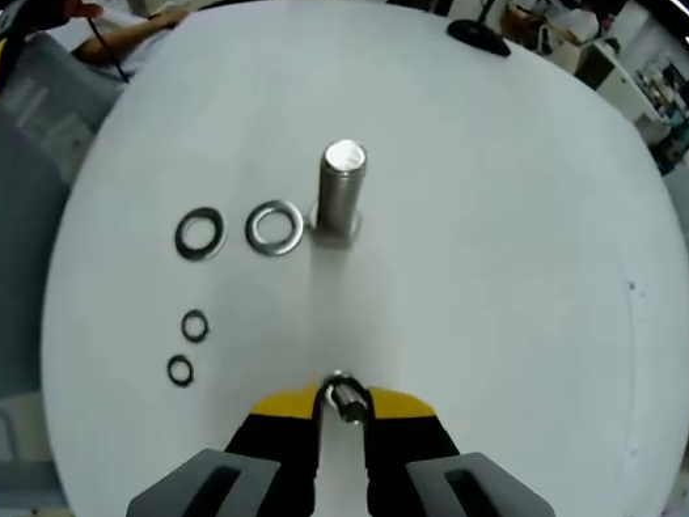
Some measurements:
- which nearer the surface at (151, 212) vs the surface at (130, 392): surface at (130, 392)
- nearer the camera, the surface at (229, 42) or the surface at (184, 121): surface at (184, 121)
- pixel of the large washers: (274, 227)
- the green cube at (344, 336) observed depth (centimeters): Can't see any green cube
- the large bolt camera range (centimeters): 11
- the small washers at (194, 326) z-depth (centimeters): 14
